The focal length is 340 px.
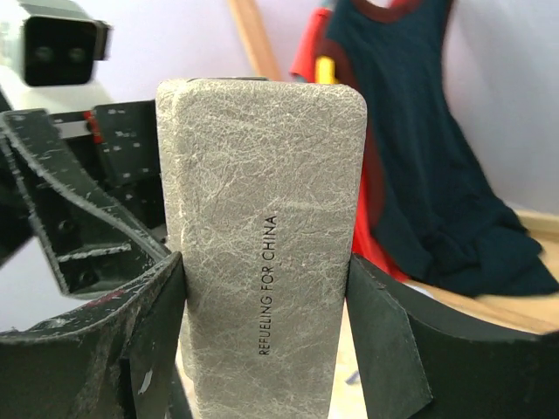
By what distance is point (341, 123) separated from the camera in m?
0.11

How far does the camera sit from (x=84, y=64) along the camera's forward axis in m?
0.21

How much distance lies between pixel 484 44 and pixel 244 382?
0.65 meters

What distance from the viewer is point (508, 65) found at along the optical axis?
0.54 metres

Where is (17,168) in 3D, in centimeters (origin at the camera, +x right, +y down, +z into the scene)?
(-12.9, -2.1, 16.6)

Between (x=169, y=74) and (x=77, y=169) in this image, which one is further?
(x=169, y=74)

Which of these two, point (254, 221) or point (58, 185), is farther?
point (58, 185)

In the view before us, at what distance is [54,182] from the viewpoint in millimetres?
162

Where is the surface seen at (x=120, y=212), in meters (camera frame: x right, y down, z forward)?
(-0.077, 0.000, 0.165)

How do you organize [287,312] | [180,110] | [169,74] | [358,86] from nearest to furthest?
[180,110] < [287,312] < [358,86] < [169,74]

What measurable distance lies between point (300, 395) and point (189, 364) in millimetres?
50

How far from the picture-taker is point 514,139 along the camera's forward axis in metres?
0.60

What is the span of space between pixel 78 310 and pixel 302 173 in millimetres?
76

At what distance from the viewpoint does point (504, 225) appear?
0.58 metres

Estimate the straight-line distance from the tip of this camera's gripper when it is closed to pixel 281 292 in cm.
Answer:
2.2

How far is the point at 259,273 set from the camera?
0.417ft

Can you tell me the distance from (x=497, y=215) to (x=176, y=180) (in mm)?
622

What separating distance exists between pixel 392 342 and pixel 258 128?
7.4 centimetres

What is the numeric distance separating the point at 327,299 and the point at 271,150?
0.199 ft

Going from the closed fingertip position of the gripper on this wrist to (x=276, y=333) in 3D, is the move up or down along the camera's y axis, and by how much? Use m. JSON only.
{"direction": "down", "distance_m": 0.028}

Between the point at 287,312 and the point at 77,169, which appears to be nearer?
the point at 287,312

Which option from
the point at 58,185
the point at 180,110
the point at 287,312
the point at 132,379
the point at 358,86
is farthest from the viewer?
the point at 358,86

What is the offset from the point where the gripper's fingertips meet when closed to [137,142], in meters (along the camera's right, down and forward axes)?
(-0.089, -0.066, 0.074)

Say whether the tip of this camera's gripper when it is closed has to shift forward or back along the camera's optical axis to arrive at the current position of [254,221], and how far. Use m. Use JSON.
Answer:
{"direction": "back", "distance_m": 0.028}

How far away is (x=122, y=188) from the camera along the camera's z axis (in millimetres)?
219

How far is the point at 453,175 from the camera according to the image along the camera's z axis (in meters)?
0.61

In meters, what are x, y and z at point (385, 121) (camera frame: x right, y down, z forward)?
(0.134, -0.114, 0.431)
